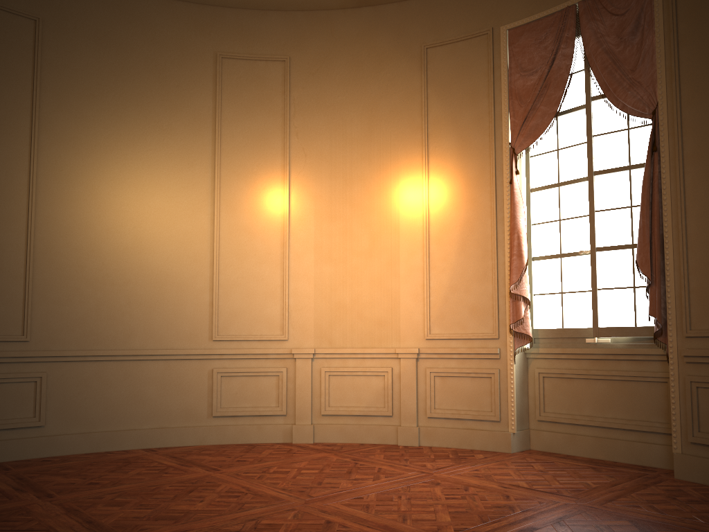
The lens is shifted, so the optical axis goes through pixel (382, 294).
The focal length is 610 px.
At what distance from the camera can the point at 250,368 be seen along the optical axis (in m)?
5.84

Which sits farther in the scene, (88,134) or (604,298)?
(88,134)

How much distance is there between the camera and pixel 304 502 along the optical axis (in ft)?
11.9

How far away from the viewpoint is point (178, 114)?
5.88m

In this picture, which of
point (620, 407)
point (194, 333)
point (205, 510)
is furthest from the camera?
point (194, 333)

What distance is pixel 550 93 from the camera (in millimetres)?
5166

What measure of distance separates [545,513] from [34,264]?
14.8 feet

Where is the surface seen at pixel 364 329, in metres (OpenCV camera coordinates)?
(-0.17, 0.33, 5.85)

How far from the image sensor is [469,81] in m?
5.66

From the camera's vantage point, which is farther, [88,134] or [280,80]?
[280,80]

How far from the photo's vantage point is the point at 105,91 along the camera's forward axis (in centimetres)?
562

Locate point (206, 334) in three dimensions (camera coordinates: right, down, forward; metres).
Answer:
(-1.67, 0.38, 5.80)

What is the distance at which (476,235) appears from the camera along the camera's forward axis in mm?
5531

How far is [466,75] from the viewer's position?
5680 millimetres

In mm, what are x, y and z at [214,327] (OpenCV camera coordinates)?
(-1593, 311, 5804)

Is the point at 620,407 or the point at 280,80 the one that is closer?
the point at 620,407

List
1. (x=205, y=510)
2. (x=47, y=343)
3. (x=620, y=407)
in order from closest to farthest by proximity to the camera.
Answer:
(x=205, y=510), (x=620, y=407), (x=47, y=343)

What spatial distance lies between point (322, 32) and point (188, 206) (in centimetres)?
219

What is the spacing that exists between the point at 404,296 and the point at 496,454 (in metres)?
1.65

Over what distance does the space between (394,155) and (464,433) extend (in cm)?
268

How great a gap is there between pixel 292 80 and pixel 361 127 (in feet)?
2.79

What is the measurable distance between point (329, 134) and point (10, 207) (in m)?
2.87

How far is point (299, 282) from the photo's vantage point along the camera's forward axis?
595 cm
